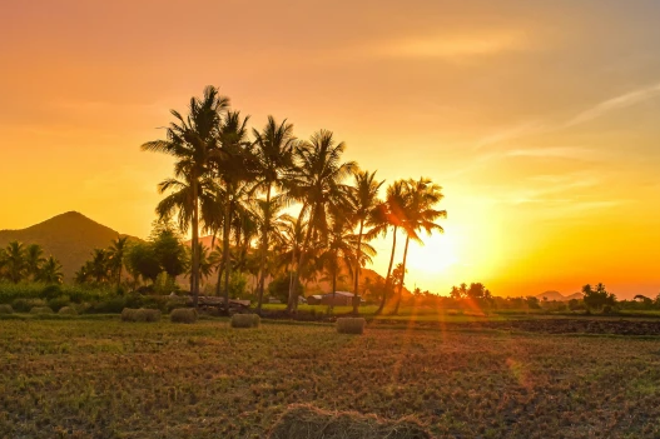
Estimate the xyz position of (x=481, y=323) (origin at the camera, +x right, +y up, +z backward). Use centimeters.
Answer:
(1172, -805, -5312)

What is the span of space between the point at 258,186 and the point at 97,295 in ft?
56.4

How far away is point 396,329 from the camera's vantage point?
42.5 meters

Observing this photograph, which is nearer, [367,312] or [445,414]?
[445,414]

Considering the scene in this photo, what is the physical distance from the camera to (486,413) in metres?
13.2

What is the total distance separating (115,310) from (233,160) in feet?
43.8

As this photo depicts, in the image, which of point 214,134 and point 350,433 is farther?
point 214,134

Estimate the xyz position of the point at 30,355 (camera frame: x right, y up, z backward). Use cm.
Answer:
(-902, -411, -2043)

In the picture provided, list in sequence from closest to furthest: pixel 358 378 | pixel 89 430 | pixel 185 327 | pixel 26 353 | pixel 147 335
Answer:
pixel 89 430, pixel 358 378, pixel 26 353, pixel 147 335, pixel 185 327

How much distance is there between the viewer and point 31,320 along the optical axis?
3679 cm

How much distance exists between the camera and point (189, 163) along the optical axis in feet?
157

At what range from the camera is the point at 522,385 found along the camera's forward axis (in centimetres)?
1706

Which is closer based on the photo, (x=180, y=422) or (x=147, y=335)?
(x=180, y=422)

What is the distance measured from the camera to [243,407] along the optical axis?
13147mm

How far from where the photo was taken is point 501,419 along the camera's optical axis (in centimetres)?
1261

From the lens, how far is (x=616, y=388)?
55.9 feet

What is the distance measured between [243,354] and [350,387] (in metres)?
7.31

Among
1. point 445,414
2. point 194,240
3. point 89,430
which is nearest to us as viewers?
point 89,430

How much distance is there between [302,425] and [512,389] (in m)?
9.33

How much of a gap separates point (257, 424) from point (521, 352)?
719 inches

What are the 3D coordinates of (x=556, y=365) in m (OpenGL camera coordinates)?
(7.32, -4.73, -22.24)

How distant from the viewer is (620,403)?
14.7m

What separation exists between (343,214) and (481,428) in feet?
154
